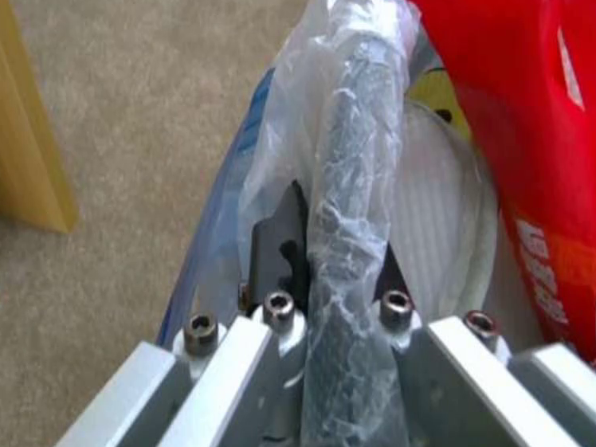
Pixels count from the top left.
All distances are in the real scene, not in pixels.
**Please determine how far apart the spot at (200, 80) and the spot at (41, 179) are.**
about 0.309 metres

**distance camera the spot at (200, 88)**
about 0.661 metres

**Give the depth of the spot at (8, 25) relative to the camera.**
about 0.331 metres

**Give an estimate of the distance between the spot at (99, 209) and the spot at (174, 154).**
about 0.125 metres

